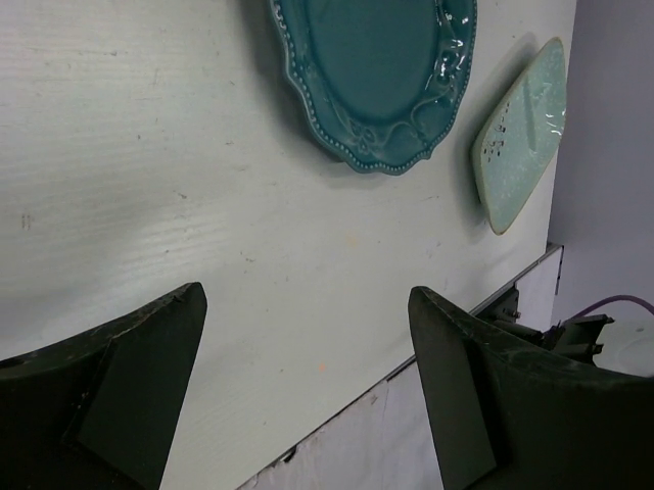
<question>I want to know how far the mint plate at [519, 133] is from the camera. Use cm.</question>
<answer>45.1</answer>
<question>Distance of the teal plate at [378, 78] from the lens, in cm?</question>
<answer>27.2</answer>
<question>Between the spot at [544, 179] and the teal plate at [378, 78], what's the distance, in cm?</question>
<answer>40.4</answer>
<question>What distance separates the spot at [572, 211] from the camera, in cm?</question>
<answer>65.0</answer>
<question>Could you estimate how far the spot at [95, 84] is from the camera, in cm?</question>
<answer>16.4</answer>
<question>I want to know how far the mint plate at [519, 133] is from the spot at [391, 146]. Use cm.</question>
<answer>25.4</answer>
